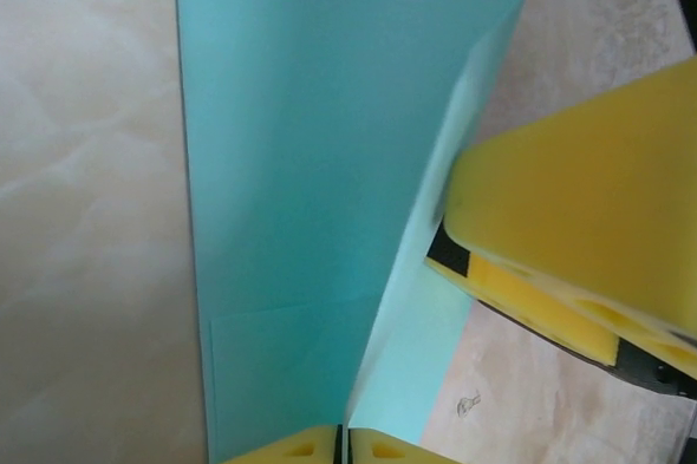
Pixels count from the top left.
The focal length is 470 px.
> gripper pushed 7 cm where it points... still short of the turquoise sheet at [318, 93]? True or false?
false
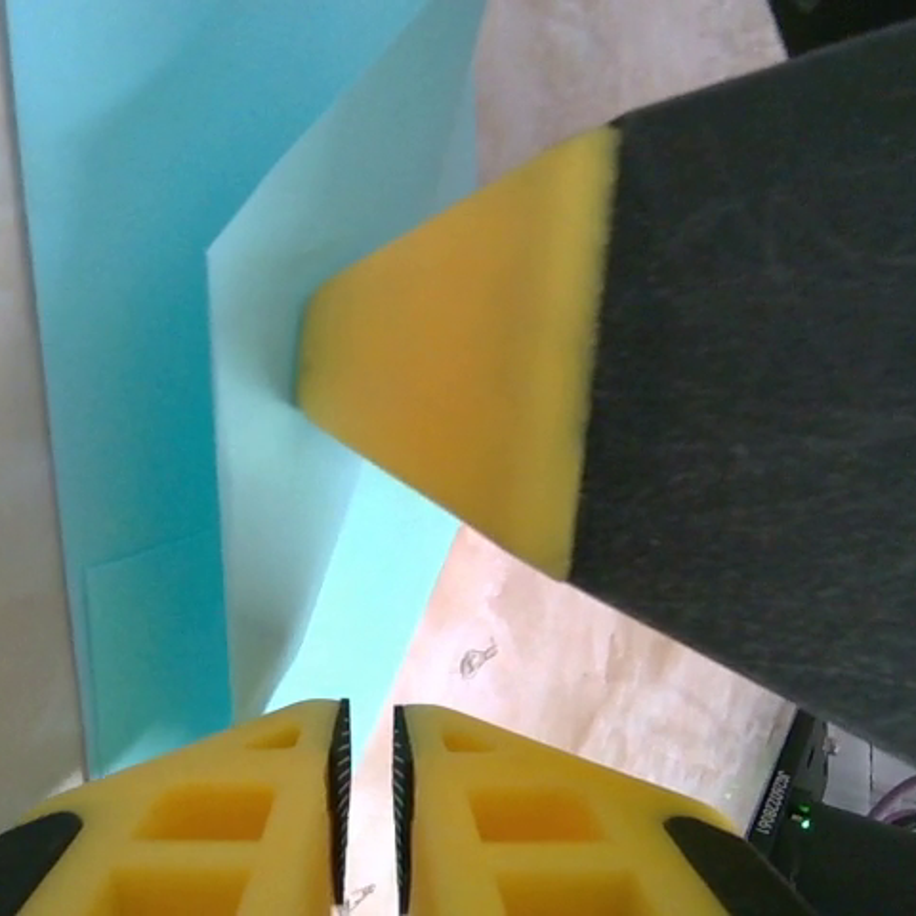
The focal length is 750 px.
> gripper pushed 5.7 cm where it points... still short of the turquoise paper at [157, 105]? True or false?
false
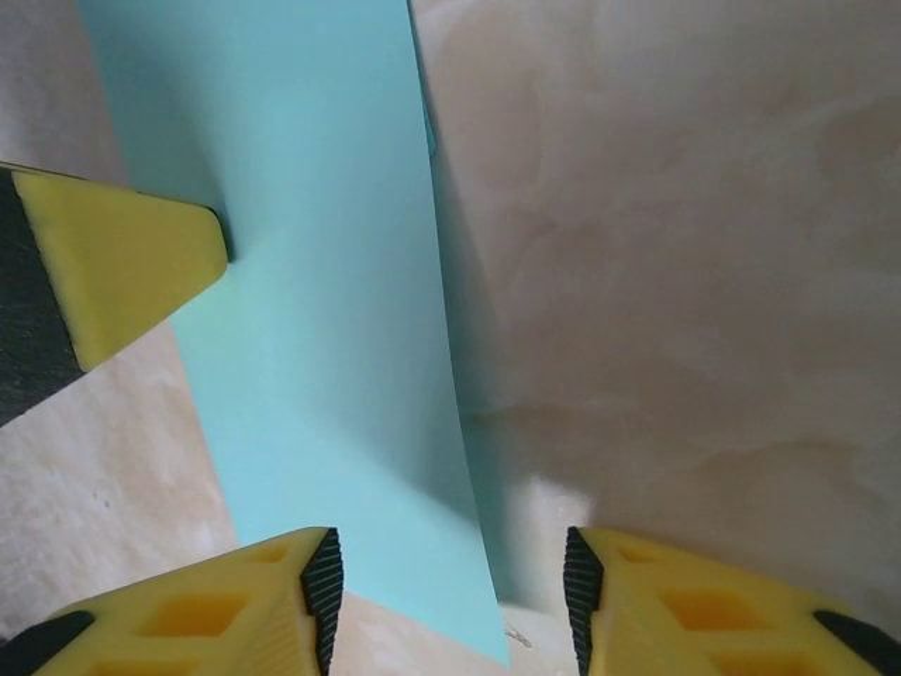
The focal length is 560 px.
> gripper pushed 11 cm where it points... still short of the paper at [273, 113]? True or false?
false
